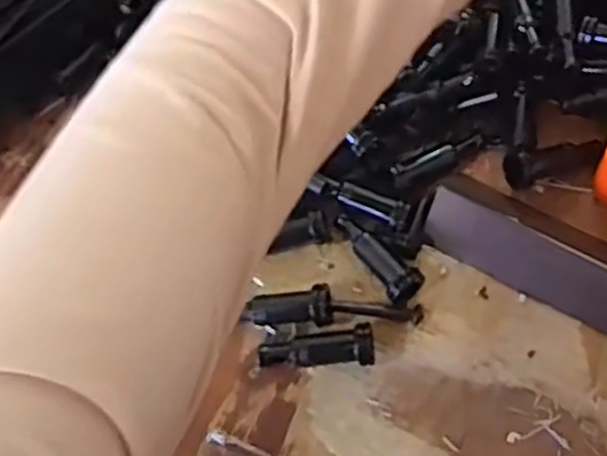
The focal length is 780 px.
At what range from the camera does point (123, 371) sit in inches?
8.63

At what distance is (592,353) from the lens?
443mm

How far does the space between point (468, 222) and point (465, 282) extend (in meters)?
0.04

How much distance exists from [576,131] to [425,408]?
19.8 cm

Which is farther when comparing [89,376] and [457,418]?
[457,418]

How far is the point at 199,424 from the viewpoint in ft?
1.51

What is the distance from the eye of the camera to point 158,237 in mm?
233

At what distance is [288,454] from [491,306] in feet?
0.47

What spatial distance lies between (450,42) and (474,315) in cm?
17.0

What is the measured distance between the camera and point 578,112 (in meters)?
0.48

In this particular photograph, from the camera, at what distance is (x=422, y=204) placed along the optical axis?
47.8 cm

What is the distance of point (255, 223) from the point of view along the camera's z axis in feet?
0.87

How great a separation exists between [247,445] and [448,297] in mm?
142

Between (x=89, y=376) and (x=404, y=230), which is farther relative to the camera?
(x=404, y=230)

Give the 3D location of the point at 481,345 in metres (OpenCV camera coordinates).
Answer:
(0.106, 0.069, 0.456)

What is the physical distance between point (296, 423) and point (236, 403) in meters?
0.04

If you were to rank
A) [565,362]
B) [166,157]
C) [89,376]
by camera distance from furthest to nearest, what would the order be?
[565,362]
[166,157]
[89,376]

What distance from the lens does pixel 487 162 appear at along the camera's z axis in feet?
1.63

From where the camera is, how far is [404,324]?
46.4 centimetres

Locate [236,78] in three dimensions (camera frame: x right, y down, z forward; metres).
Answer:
(-0.021, -0.049, 0.257)

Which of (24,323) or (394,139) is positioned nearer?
(24,323)

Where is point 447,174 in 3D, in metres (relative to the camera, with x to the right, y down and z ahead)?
(0.092, -0.034, 0.489)

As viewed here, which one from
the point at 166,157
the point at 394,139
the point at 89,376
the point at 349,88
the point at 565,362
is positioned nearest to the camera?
the point at 89,376
